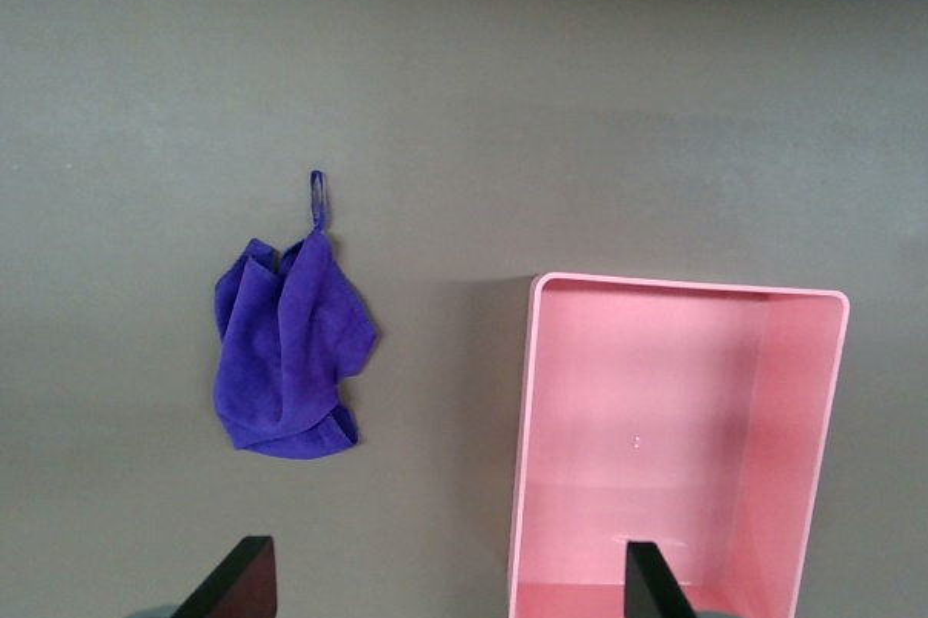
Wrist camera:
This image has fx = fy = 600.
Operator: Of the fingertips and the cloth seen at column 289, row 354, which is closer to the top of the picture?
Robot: the cloth seen at column 289, row 354
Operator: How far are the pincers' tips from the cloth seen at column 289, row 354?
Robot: 36.9 centimeters
